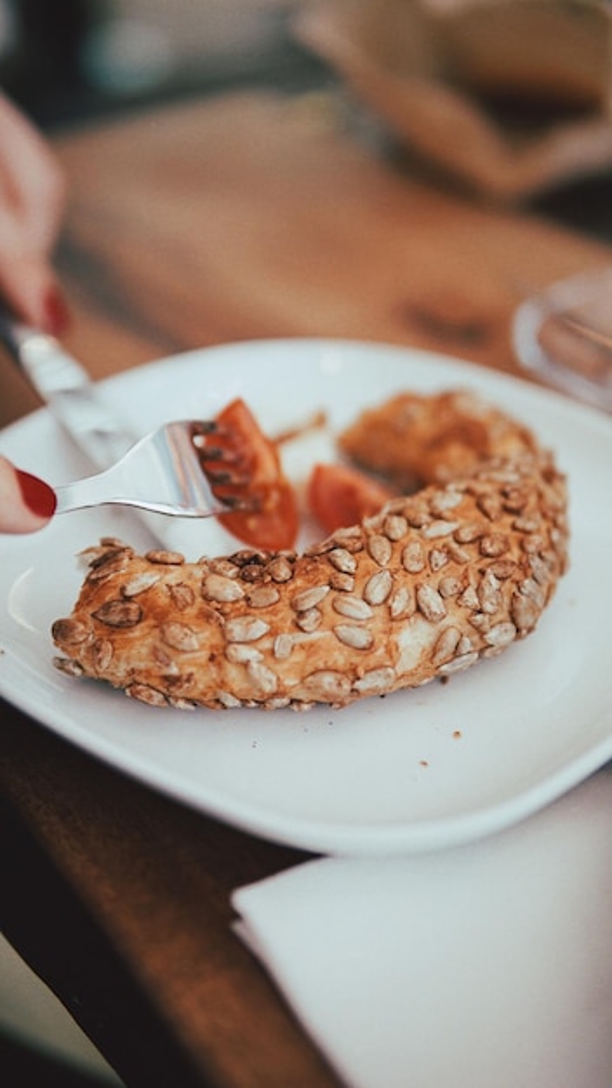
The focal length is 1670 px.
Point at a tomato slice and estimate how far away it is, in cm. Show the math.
Location: (254, 482)
Edge pixels: (230, 404), (277, 550)
Span in pixels = √((277 - 230)² + (550 - 404)²) = 153 px
True span ≈ 5.3 cm
Distance = focal length × true span / span in pixels = 1670 × 5.3 / 153 = 57.8 cm
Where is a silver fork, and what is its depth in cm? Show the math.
Location: (164, 477)
Edge pixels: (56, 490), (233, 466)
Span in pixels = √((233 - 56)² + (490 - 466)²) = 179 px
True span ≈ 5.9 cm
Distance = focal length × true span / span in pixels = 1670 × 5.9 / 179 = 55.0 cm
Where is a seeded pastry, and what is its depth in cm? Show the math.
Location: (345, 583)
Edge pixels: (73, 673), (564, 496)
Span in pixels = √((564 - 73)² + (673 - 496)²) = 522 px
True span ≈ 15.9 cm
Distance = focal length × true span / span in pixels = 1670 × 15.9 / 522 = 50.9 cm
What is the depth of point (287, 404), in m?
0.667
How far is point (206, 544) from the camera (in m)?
0.567
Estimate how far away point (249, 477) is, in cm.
57.6
